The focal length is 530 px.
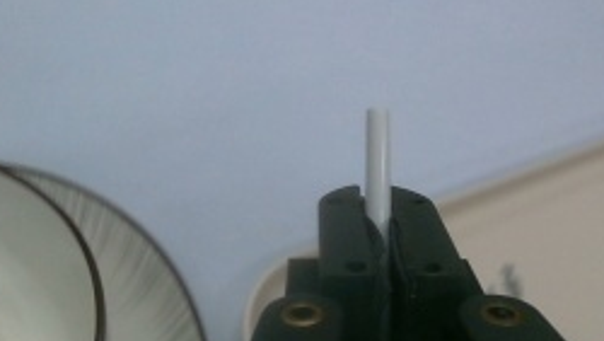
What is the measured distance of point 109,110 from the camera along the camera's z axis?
0.842 feet

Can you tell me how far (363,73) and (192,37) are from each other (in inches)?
3.84

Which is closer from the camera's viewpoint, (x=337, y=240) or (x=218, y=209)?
(x=337, y=240)

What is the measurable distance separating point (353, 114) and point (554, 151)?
110 millimetres

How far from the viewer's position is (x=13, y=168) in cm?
23.0

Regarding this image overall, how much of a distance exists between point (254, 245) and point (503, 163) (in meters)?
0.14

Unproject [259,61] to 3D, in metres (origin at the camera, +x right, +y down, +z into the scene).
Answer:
(-0.023, -0.059, 0.293)

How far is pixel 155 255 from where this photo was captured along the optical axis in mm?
182

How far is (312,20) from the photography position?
1.055 feet

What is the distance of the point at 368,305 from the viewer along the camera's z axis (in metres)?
0.08

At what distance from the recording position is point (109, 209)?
0.622 ft

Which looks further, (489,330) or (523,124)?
(523,124)

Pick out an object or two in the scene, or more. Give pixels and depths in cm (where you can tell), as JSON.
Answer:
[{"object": "glossy round bowl", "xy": [18, 269], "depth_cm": 15.8}, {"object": "thin white chopstick", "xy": [378, 151]}]

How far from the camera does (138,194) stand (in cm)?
23.1

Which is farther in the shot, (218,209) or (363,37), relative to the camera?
(363,37)

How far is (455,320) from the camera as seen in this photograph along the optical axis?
0.07 metres

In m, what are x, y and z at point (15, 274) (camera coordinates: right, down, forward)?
(-0.086, 0.032, 0.160)

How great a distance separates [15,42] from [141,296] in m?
0.17
